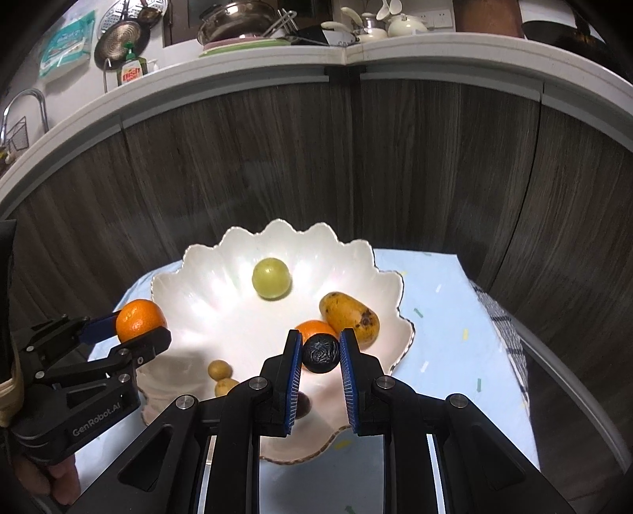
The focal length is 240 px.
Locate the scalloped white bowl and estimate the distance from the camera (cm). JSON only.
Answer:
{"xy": [198, 261], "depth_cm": 28.6}

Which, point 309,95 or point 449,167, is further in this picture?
point 309,95

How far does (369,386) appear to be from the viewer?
0.07m

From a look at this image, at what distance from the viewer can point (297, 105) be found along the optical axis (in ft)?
1.25

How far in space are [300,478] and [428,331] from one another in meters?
0.20

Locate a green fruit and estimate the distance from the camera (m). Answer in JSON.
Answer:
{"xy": [271, 278], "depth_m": 0.275}

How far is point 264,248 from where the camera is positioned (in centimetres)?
31.3

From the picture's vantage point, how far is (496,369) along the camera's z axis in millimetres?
191

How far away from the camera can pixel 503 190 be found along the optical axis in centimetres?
24.0

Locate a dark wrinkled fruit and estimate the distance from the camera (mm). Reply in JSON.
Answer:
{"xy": [321, 353], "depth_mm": 109}

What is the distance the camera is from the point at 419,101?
11.36 inches

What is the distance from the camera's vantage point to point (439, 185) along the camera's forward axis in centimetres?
34.0

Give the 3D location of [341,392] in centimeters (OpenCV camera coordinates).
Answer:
(1.9, 10.5, 19.4)

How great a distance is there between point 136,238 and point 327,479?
18.59 inches

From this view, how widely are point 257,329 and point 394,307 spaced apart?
152 millimetres

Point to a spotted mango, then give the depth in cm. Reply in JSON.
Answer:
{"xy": [350, 318], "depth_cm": 20.2}

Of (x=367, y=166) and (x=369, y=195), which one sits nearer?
(x=367, y=166)

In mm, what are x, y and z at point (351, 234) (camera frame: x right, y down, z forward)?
(83, -102, 644)

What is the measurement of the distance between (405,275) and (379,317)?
0.11 metres

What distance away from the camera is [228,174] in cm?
39.9

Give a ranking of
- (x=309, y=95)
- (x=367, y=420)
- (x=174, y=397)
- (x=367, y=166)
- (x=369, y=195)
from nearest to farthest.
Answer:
(x=367, y=420)
(x=174, y=397)
(x=309, y=95)
(x=367, y=166)
(x=369, y=195)
